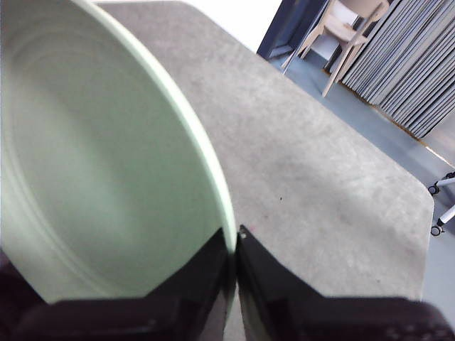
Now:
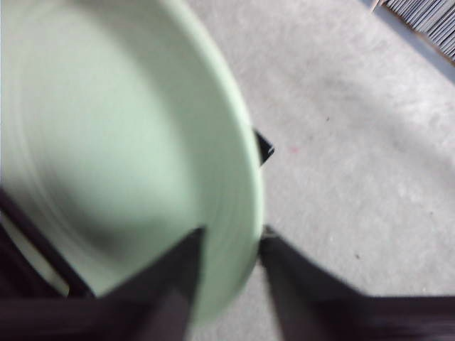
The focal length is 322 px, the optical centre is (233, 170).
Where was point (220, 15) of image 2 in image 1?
hidden
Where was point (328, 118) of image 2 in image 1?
[281, 198]
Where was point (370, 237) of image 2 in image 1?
hidden
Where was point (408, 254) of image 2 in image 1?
hidden
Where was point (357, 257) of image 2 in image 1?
hidden
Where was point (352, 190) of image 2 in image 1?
[305, 264]
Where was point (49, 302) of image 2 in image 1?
on the gripper
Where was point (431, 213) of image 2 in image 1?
[379, 281]
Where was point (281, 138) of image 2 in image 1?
[239, 219]
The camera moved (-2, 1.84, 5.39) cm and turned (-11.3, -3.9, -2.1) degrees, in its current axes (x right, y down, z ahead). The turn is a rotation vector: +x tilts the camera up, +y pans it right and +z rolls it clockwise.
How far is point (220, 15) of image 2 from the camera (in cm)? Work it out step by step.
Same point in image 1: hidden, so can't triangulate
Depth by eye ~ 45.6 cm
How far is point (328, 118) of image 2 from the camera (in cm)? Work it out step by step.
Same point in image 1: (281, 198)
Lens distortion: small
Without the rotation = (281, 198) rotated by (11.3, 3.9, 2.1) degrees = (304, 136)
Disparity in x = 304 - 328 = -24 px
Pixels from centre = 304 - 233 = 71 px
Depth = (focal length * move right - pixels from centre * move ahead) / disparity = (322 * (-2) - 71 * 5.39) / (-24) = (-644 - 382.69) / (-24) = -1026.69 / (-24) = 42.8 cm
